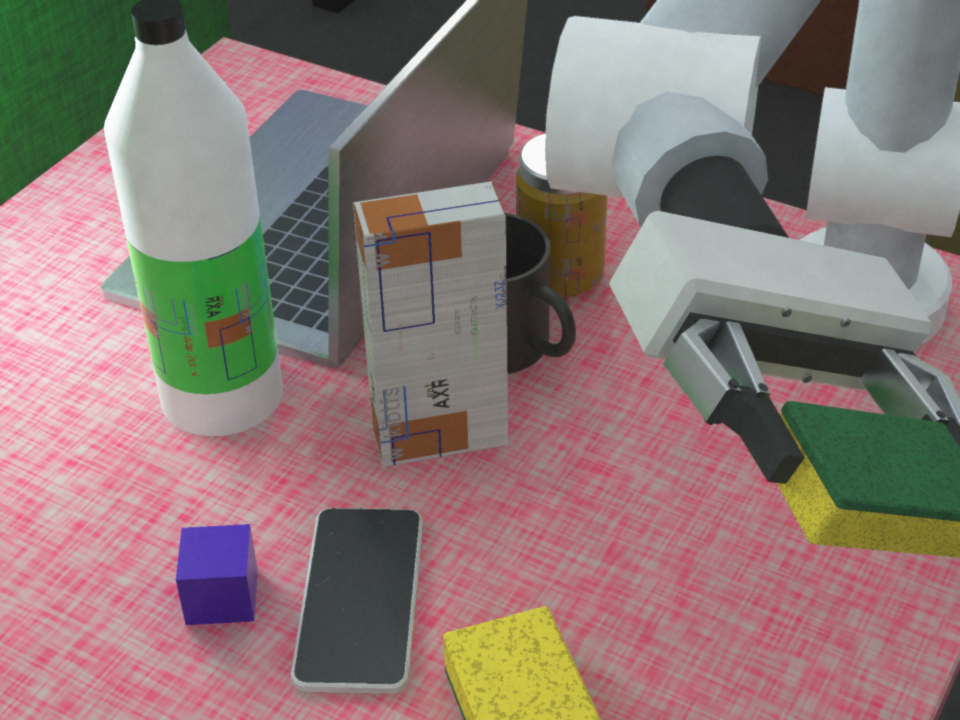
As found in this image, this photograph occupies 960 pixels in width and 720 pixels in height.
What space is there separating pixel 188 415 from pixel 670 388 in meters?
0.342

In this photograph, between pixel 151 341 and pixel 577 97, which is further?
pixel 151 341

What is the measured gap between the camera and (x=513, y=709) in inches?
35.89

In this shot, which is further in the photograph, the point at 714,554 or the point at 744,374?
the point at 714,554

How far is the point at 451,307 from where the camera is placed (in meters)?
1.028

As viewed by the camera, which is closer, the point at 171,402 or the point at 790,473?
the point at 790,473

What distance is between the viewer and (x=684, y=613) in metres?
1.007

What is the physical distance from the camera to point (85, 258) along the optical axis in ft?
4.232

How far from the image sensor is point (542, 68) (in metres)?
3.288

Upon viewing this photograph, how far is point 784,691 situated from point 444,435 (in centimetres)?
28.8

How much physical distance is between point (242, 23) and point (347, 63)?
289mm

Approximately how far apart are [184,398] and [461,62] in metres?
0.322

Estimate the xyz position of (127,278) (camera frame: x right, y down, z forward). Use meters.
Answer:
(-0.272, -0.063, 1.250)

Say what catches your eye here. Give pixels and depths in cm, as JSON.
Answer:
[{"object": "bottle", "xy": [193, 231], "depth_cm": 101.7}, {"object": "sponge", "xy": [874, 480], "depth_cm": 65.0}]

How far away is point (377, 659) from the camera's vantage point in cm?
97.5

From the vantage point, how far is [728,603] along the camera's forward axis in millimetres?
1012

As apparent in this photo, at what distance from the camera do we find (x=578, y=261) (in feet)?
3.980

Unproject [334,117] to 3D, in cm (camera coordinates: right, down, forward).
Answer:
(-12.7, -21.2, 141.4)
